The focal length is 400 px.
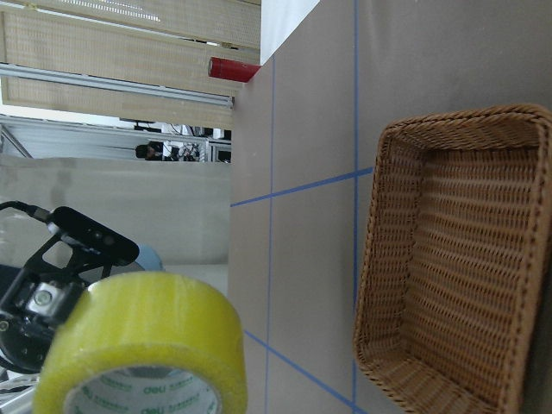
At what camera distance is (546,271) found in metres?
0.388

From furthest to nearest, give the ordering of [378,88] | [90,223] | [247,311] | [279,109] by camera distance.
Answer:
[247,311] → [279,109] → [378,88] → [90,223]

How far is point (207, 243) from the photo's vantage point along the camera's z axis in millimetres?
1832

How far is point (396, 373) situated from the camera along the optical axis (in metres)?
0.524

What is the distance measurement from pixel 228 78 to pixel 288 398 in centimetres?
93.8

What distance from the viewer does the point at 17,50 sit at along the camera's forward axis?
1.501 m

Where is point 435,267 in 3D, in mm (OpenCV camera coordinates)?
(207, 81, 515)

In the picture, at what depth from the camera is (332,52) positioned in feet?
2.630

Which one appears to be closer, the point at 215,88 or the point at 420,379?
the point at 420,379

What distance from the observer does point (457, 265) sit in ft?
1.584

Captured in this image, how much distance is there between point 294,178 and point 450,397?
583 millimetres

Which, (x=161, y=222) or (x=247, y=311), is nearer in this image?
(x=247, y=311)

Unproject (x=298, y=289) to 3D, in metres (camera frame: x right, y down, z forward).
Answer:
(0.051, 0.190, 0.903)

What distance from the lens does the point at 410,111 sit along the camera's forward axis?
0.582 meters

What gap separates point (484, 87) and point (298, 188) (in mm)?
505

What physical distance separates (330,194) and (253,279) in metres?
0.500

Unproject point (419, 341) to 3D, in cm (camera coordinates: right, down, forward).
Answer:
(19.3, 18.4, 53.6)

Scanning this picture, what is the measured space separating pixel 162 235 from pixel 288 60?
1.057m

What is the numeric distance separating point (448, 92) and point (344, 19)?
332mm

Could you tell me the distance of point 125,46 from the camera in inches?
62.89

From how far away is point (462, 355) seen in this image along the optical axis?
0.470 metres

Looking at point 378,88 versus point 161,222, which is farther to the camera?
point 161,222

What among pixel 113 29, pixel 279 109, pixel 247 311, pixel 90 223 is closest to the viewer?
pixel 90 223
